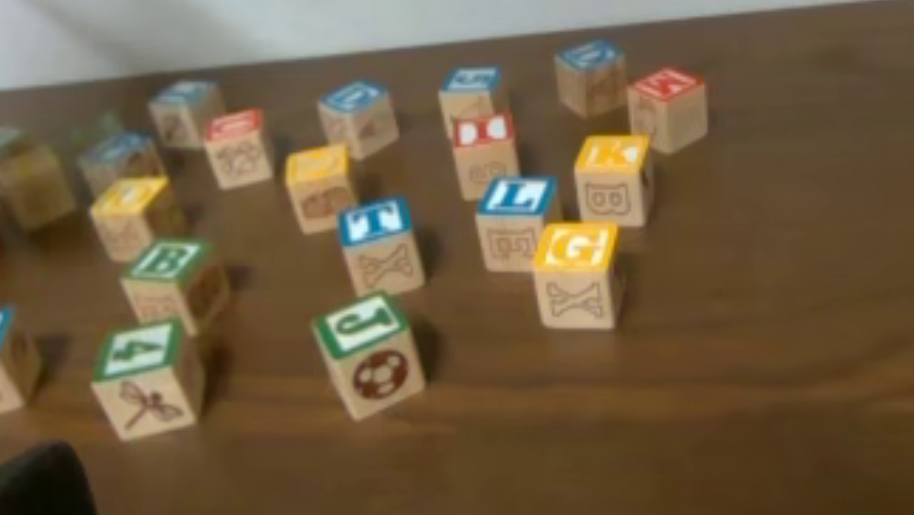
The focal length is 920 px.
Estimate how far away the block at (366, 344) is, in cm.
34.4
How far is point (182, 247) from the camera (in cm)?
39.6
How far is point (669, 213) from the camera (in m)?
0.418
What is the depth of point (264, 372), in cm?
36.7
